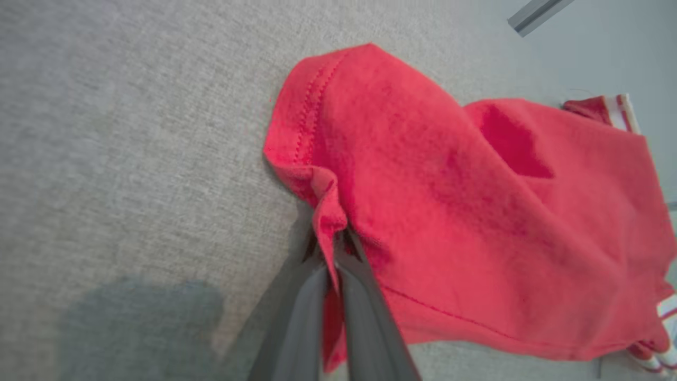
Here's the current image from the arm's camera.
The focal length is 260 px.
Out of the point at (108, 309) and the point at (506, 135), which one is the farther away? The point at (506, 135).
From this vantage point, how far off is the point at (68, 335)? 0.064 m.
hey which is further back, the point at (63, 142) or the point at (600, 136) The point at (600, 136).
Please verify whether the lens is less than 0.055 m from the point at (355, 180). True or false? False.
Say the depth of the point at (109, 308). 0.069 m.
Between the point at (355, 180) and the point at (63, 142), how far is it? 0.091 m.
